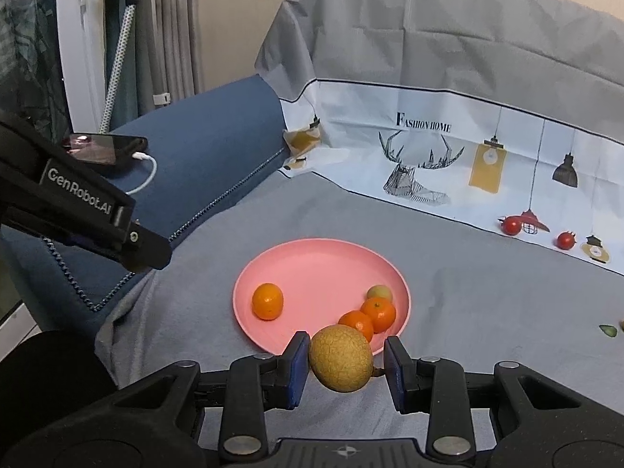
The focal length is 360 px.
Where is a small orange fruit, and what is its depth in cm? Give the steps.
Pixel: (268, 297)
Endpoints: (267, 282), (267, 319)
Size in the image = 319 - 282 = 37 px
Actual size ≈ 4.0 cm
Distance = focal length * actual size / size in the image = 360 * 4.0 / 37 = 38.9 cm
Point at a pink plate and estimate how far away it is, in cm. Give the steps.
Pixel: (323, 278)
Endpoints: (233, 297), (409, 295)
Size in the image = sqrt((409 - 233)^2 + (297 - 295)^2) = 176 px
Actual size ≈ 20.1 cm
Distance = focal length * actual size / size in the image = 360 * 20.1 / 176 = 41.1 cm
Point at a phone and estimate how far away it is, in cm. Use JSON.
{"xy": [107, 154], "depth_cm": 34.3}
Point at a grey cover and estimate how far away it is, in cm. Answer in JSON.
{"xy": [529, 51], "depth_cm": 54.9}
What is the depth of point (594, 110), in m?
0.554
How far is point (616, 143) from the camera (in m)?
0.557
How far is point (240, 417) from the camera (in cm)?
6.7
